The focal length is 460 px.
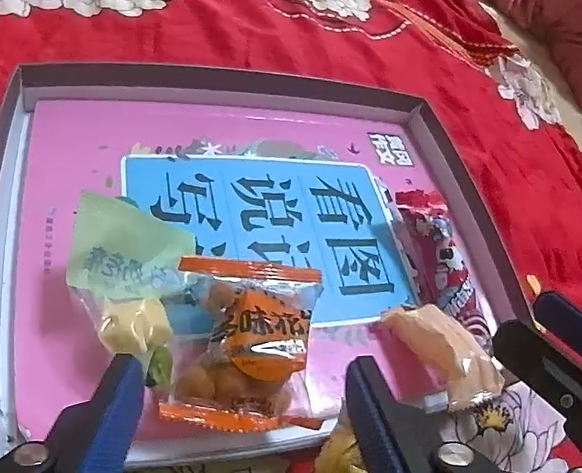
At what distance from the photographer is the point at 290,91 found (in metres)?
0.313

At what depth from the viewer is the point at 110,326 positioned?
0.172 metres

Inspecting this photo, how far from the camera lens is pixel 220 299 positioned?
7.51 inches

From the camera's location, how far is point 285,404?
183 mm

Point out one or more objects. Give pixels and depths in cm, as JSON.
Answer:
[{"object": "red packet", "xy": [436, 258], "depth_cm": 26.4}, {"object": "crinkly green packet", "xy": [117, 251], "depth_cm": 19.2}, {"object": "pink book", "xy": [79, 124], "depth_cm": 25.5}, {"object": "orange packet", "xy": [250, 340], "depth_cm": 17.6}, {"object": "pale peach bar", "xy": [436, 340], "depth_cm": 22.3}]

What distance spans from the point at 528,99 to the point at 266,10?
34.5cm

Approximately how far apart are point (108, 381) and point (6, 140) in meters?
0.186

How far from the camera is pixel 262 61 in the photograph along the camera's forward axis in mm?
340

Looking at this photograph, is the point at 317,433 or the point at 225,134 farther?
the point at 225,134

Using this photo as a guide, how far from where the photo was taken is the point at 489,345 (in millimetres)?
248

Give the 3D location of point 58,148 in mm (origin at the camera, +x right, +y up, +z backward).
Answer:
(-135, 53, -241)

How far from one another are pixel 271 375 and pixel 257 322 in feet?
0.073

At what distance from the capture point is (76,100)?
0.262m

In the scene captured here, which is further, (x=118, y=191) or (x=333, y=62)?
(x=333, y=62)

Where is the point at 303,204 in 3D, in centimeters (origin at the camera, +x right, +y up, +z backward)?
(0.8, 2.0, -28.2)

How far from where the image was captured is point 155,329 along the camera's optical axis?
0.178 metres

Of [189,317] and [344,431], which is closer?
[344,431]

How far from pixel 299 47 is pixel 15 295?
0.293 metres
